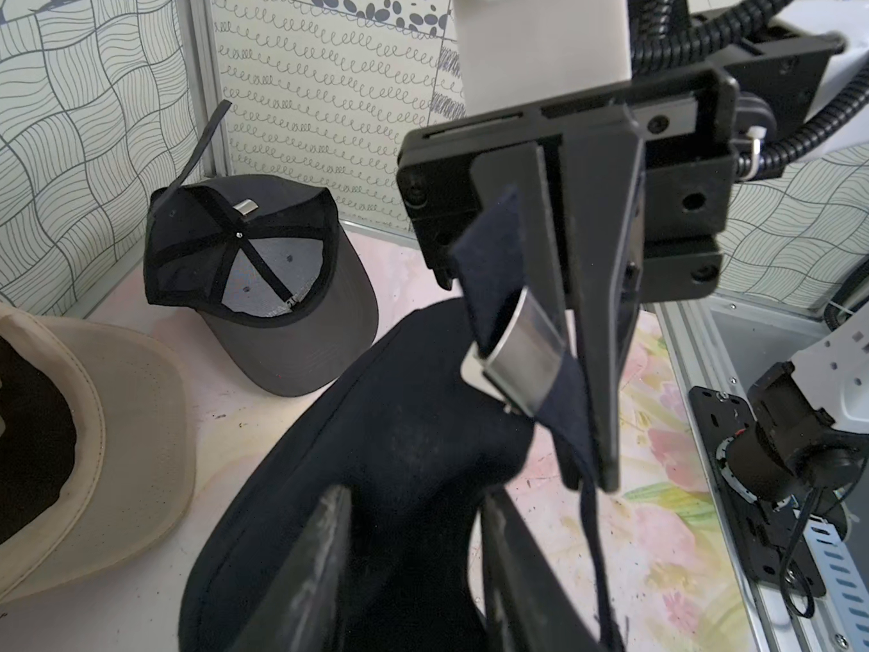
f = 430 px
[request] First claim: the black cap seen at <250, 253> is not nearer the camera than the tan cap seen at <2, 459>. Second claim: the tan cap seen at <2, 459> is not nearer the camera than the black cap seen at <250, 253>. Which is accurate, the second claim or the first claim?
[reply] the first claim
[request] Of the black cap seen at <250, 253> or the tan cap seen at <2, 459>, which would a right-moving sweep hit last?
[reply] the black cap
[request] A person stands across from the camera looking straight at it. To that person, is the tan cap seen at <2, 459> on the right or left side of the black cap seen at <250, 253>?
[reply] right
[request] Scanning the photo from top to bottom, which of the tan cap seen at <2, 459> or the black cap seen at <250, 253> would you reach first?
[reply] the black cap
